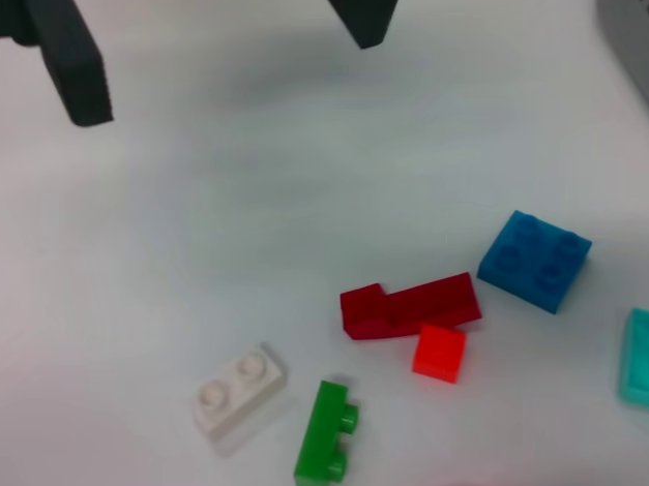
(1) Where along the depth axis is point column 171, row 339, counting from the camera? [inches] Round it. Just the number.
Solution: 9
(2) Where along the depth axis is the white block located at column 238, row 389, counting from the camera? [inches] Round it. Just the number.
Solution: 8
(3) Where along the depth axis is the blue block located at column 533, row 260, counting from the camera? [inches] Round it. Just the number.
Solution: 9
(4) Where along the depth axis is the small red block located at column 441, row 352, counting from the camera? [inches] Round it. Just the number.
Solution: 8
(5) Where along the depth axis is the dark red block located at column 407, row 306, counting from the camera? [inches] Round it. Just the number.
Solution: 9
